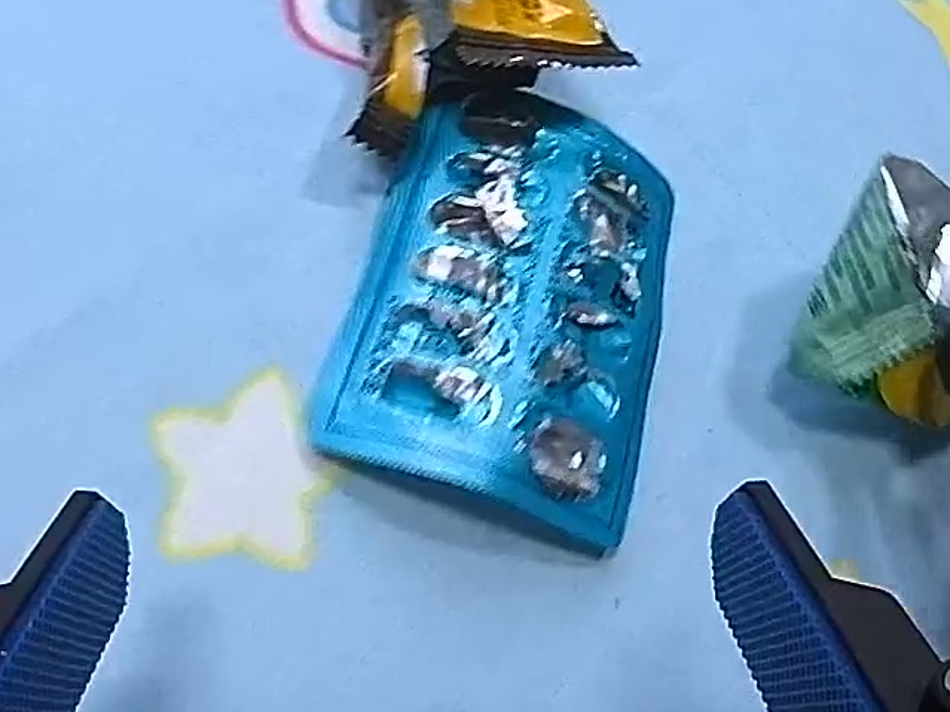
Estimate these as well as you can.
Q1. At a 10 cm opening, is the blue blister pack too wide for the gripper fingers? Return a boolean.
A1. False

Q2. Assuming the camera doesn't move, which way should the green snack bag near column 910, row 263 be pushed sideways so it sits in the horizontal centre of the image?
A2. Left.

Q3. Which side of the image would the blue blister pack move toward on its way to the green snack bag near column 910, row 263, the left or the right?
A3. Right.

